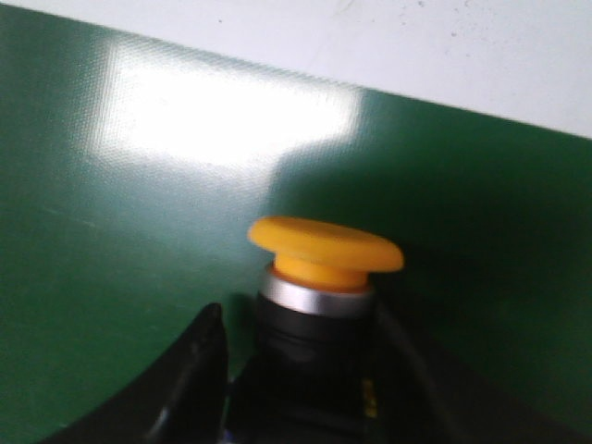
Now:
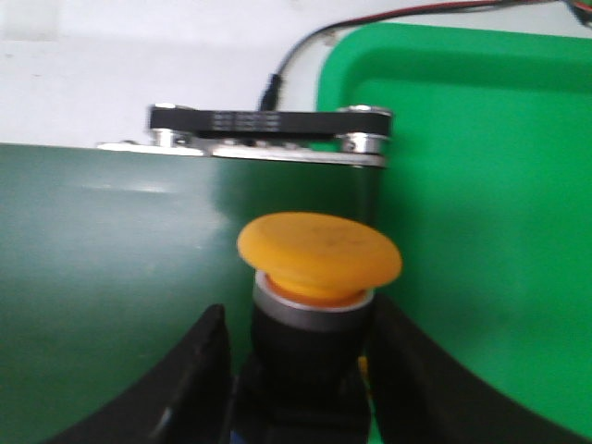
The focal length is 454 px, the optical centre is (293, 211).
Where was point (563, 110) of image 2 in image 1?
out of view
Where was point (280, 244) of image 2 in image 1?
moved
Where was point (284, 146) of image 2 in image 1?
out of view
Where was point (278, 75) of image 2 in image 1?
out of view
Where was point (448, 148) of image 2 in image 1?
out of view
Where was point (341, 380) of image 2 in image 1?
on the gripper
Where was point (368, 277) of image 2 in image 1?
moved
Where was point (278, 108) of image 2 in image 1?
out of view
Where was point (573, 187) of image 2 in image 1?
out of view
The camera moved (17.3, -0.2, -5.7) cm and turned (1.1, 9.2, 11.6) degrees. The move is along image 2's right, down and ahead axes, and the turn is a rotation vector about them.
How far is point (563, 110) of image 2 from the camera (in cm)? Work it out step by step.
Match in image 1: out of view, so can't triangulate
Depth by eye ~ 28.0 cm
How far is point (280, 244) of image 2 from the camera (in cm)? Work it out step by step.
Match in image 1: it moved, so can't triangulate
Depth by eye ~ 10.3 cm
